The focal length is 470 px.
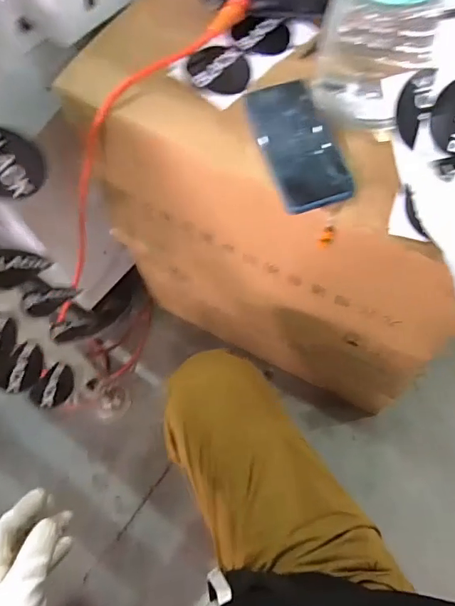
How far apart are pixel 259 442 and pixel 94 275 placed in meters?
0.628

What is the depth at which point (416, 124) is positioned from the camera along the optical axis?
45.8 cm

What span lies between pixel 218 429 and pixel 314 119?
369 mm

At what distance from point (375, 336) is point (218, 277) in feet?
0.870

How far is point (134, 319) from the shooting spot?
41.66 inches

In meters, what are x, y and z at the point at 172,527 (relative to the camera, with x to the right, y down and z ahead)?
(-0.104, 0.436, 0.900)

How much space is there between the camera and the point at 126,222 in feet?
2.438

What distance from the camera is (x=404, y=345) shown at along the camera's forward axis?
0.597 m

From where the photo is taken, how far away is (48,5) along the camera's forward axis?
0.567 metres

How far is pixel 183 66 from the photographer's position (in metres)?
0.557

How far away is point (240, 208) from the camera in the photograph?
0.554m

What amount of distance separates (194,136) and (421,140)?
247mm

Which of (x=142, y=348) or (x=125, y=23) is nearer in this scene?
(x=125, y=23)

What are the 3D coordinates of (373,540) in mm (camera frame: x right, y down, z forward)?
(162, 264, 494)

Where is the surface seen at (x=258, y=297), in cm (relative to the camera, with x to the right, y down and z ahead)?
(4.9, -0.7, 70.6)

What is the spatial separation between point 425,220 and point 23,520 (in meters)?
0.439

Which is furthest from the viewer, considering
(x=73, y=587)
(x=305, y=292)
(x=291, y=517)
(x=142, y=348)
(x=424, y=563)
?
(x=142, y=348)

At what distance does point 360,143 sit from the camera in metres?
0.514

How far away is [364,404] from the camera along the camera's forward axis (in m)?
0.909

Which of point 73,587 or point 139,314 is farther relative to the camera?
point 139,314

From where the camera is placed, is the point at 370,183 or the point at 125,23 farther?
the point at 125,23

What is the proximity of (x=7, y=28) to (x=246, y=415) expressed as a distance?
529 millimetres

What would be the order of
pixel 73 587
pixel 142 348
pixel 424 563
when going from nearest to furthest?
pixel 424 563, pixel 73 587, pixel 142 348
